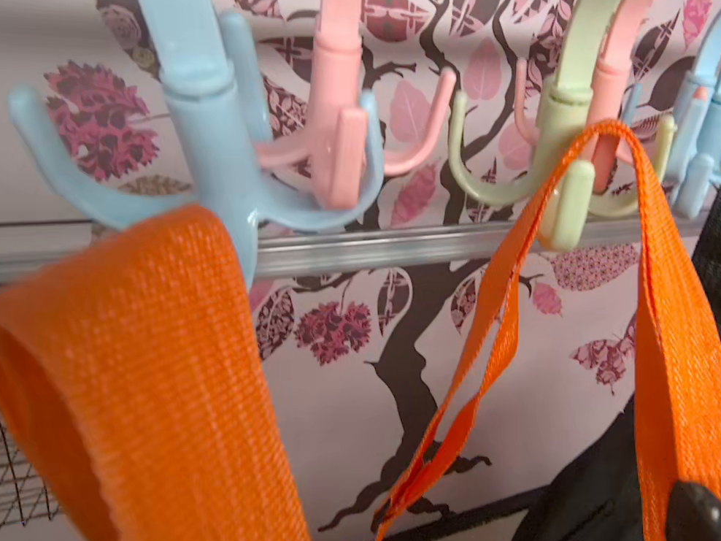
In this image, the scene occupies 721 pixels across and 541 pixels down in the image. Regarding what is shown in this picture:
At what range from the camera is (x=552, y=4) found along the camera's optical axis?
0.449 metres

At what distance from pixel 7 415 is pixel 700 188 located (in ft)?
0.699

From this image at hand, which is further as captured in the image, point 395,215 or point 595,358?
point 595,358

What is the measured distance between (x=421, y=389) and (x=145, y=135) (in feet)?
1.371

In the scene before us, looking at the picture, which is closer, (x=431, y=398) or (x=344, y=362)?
(x=344, y=362)

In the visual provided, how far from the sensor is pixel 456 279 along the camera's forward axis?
0.591 metres

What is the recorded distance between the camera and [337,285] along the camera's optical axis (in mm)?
557

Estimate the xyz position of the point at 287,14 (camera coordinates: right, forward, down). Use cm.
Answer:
(-5.7, 41.7, -20.0)

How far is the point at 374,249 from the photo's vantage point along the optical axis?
0.518m

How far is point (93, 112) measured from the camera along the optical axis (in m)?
0.426

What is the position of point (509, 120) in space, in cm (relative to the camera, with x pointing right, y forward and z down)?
(16.2, 50.2, -15.2)

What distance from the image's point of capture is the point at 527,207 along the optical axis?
0.153m

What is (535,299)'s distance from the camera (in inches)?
25.11

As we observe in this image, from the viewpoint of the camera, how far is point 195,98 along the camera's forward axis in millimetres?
121

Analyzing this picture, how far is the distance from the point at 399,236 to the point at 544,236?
37.0cm

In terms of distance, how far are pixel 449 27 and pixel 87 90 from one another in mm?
301

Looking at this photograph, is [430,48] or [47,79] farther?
[430,48]
